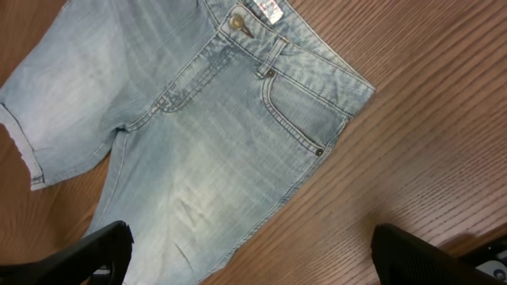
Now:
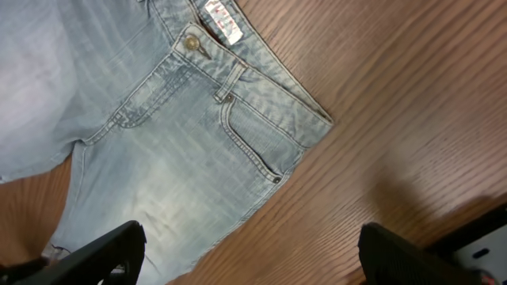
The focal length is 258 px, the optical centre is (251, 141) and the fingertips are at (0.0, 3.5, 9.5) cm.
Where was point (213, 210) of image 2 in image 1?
[251, 194]
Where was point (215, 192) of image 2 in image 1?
[255, 172]
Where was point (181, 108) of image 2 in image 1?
[223, 87]
